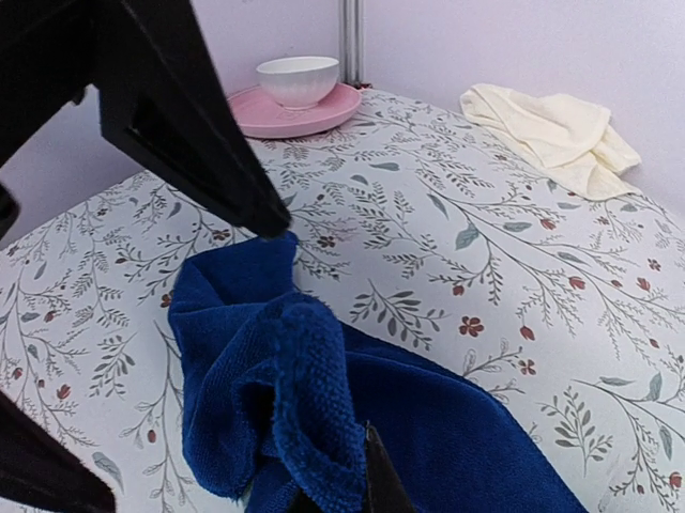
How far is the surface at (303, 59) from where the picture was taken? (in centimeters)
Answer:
Looks like 51 cm.
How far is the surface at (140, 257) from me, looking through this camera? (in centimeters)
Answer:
28 cm.
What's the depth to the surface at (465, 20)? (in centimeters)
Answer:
Its depth is about 43 cm.
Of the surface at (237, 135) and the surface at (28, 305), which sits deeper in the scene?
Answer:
Farther: the surface at (28, 305)
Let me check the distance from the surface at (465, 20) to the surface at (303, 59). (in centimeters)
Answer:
About 25 cm.
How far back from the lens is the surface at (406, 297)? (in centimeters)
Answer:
24 cm.
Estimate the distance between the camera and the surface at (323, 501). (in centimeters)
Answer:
The depth is 7 cm.
